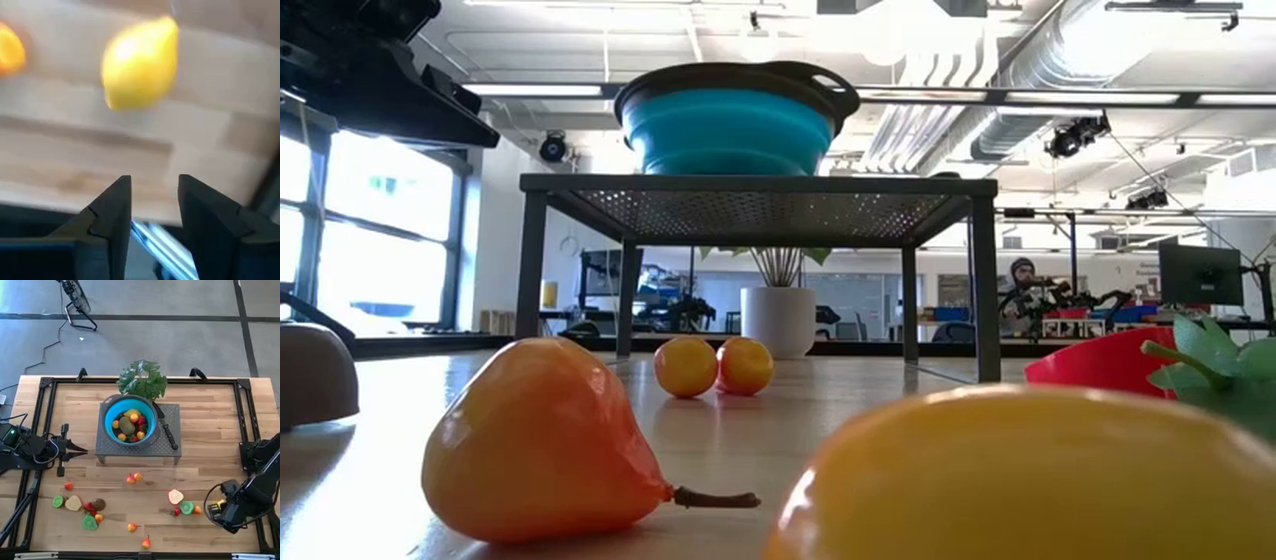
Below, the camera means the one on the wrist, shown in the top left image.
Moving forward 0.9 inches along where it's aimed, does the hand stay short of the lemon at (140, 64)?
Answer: yep
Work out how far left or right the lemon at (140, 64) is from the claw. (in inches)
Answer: 0.3 inches to the left
